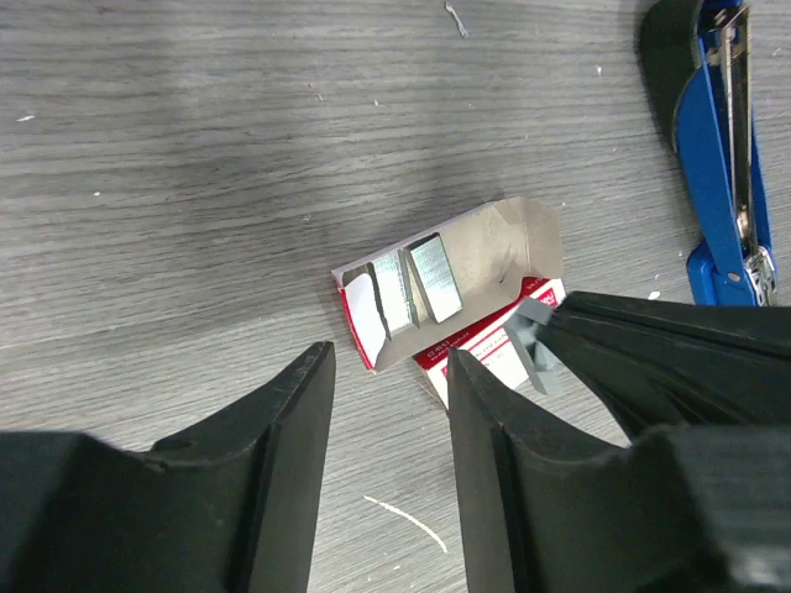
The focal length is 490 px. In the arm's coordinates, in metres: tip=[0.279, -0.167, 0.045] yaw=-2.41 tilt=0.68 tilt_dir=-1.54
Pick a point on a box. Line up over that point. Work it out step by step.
Box: pixel (501, 243)
Where the gripper would land: (355, 322)
Gap right in the image ≈ 0.065 m
Gap up in the image ≈ 0.020 m
Image right, in the arm's axes = (cos(yaw), sin(yaw)) = (cos(-2.41), sin(-2.41)) = (-0.744, -0.668)
Image up, in the arm's axes = (-sin(yaw), cos(yaw)) = (0.668, -0.744)
Move = gap right × image right + gap up × image up = 0.065 × (-0.744, -0.668) + 0.020 × (0.668, -0.744) = (-0.035, -0.058) m
New position = tip + move = (0.279, -0.167) + (-0.035, -0.058) = (0.244, -0.225) m
Length of the move = √((-0.035)² + (-0.058)²) = 0.068 m
Lined up before moving (within 0.02 m)? 0.068 ≥ 0.02, so no
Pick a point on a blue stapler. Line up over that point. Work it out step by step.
Blue stapler: pixel (693, 40)
Where the gripper would land: (355, 322)
Gap right in the image ≈ 0.122 m
Gap up in the image ≈ 0.095 m
Image right, in the arm's axes = (cos(yaw), sin(yaw)) = (cos(-2.41), sin(-2.41)) = (-0.744, -0.668)
Image up, in the arm's axes = (-sin(yaw), cos(yaw)) = (0.668, -0.744)
Move = gap right × image right + gap up × image up = 0.122 × (-0.744, -0.668) + 0.095 × (0.668, -0.744) = (-0.027, -0.152) m
New position = tip + move = (0.279, -0.167) + (-0.027, -0.152) = (0.252, -0.319) m
Length of the move = √((-0.027)² + (-0.152)²) = 0.154 m
Lined up before moving (within 0.02 m)? 0.154 ≥ 0.02, so no
